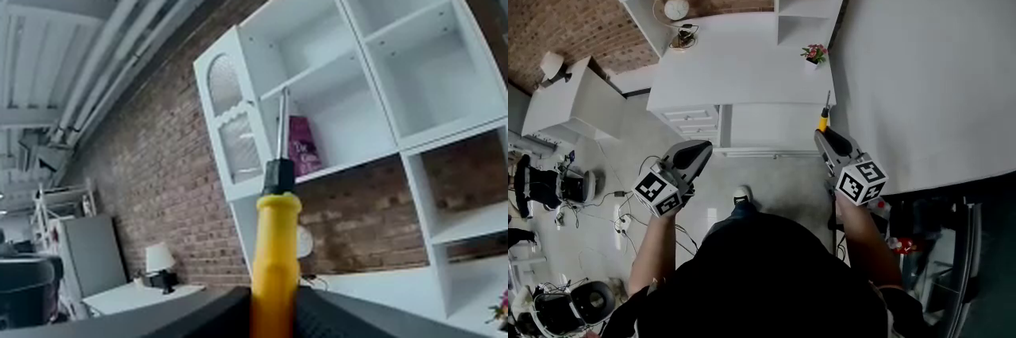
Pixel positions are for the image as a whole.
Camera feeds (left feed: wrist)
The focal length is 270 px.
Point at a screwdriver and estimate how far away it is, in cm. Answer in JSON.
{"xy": [273, 293], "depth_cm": 8.6}
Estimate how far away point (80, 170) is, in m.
3.586
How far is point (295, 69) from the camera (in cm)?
117.4
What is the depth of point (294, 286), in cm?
8.9
